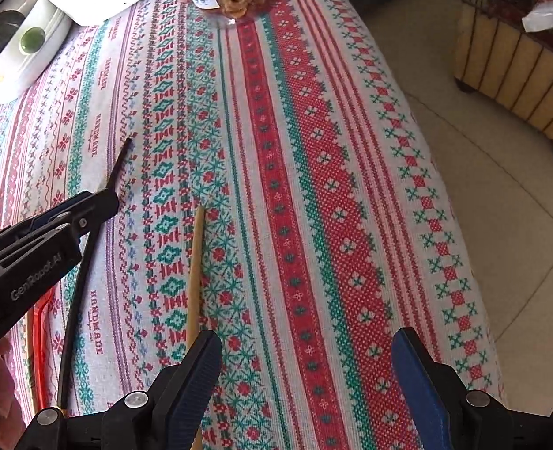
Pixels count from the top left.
Depth to the spot at (476, 164), please. Answer in meters.
The spot at (476, 164) sits about 0.426 meters away.
Depth to the spot at (481, 343), please. Answer in meters.
The spot at (481, 343) sits about 0.115 meters away.
Depth to the spot at (381, 255), please. Answer in meters.
The spot at (381, 255) sits about 0.134 meters away.
Depth to the spot at (449, 169), please. Answer in meters.
The spot at (449, 169) sits about 0.439 meters away.
Depth to the spot at (301, 146), please. Answer in meters.
The spot at (301, 146) sits about 0.162 meters away.
